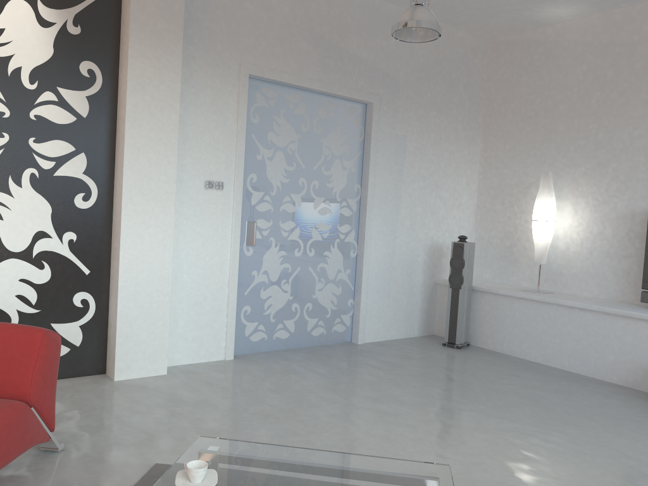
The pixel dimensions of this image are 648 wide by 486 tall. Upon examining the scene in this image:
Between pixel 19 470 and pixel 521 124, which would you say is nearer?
pixel 19 470

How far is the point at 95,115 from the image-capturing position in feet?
13.4

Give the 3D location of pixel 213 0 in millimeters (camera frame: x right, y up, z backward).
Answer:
(-898, 1975, -4566)

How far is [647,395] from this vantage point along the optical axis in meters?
4.57

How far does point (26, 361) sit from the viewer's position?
8.54ft

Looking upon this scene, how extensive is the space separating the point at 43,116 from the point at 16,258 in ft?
3.26

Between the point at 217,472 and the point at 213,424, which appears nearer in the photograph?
the point at 217,472

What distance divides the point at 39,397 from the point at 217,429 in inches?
41.7

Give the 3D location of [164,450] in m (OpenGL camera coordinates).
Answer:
(-0.85, -1.11, -3.00)

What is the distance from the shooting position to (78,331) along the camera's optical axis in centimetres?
413

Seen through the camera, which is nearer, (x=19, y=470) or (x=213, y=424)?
(x=19, y=470)

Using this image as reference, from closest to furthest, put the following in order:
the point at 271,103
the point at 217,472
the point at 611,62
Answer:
the point at 217,472, the point at 271,103, the point at 611,62

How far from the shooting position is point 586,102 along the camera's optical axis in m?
5.74

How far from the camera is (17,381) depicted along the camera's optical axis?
8.44 feet

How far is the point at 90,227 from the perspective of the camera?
412cm

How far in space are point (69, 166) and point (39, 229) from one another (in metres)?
0.49

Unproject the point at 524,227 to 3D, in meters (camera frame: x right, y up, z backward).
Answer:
(2.24, 0.17, -6.29)

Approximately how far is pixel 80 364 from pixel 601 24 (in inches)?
226

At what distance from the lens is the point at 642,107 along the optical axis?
17.4ft

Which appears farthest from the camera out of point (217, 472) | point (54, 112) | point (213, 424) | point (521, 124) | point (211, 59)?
point (521, 124)

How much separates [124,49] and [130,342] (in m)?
2.14

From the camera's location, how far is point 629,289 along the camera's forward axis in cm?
538

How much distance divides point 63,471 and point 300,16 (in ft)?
13.4
